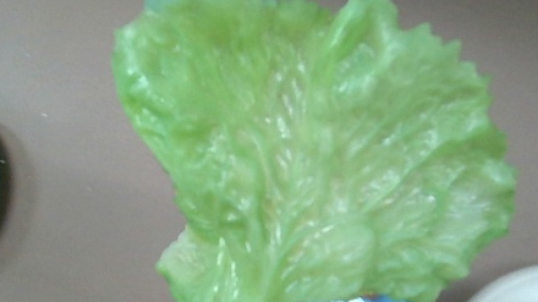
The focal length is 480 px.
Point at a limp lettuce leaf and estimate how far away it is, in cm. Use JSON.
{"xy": [329, 146], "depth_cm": 12.4}
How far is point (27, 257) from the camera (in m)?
0.51
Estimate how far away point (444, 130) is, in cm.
12.6
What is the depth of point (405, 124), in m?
0.12
